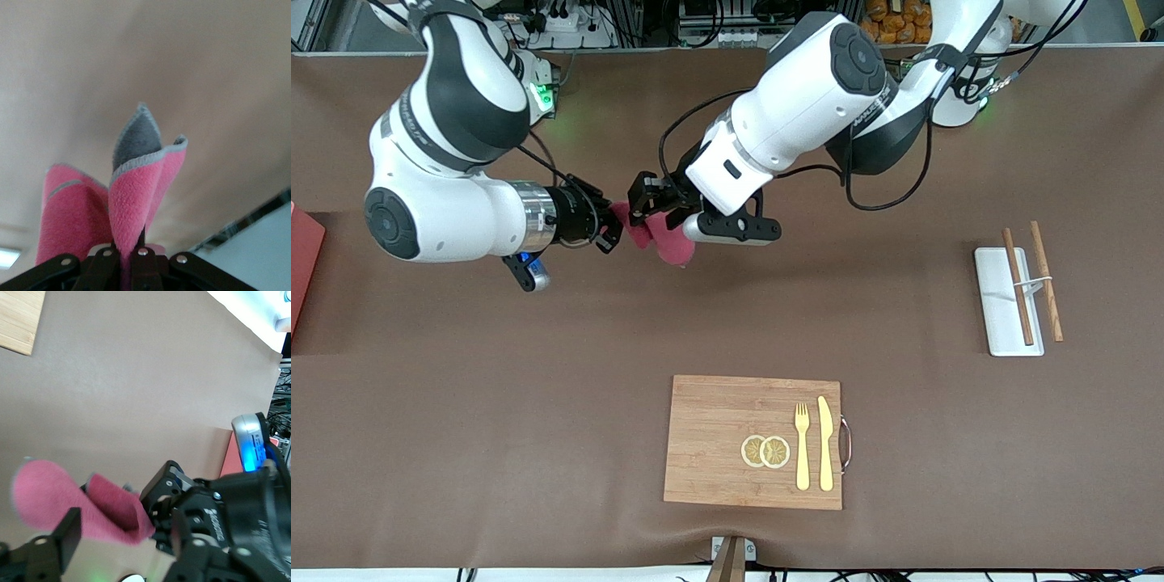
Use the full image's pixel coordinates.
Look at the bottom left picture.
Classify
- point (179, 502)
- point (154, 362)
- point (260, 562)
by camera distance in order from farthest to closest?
point (154, 362) > point (179, 502) > point (260, 562)

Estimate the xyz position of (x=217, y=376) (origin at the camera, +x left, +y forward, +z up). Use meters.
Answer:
(-0.259, 0.855, 0.216)

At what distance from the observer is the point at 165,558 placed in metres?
0.88

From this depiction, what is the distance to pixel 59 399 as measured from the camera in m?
0.51

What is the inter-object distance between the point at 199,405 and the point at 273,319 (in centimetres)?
57.7

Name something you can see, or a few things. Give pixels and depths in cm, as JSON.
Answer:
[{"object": "cloth", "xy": [66, 491], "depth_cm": 18.6}]

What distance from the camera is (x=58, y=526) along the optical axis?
127mm

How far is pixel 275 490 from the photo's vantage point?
0.641 ft

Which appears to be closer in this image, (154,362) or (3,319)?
(3,319)

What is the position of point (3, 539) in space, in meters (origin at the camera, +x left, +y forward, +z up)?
(0.304, 0.492, -0.221)

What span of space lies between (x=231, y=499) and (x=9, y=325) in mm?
459

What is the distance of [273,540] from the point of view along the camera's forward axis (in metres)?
0.18

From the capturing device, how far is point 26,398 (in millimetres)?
464

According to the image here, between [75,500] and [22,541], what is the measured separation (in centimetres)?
44.0

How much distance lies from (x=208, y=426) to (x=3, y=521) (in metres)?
0.70

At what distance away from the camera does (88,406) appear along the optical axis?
0.55 metres

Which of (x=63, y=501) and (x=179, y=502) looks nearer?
(x=63, y=501)

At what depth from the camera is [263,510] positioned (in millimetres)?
187
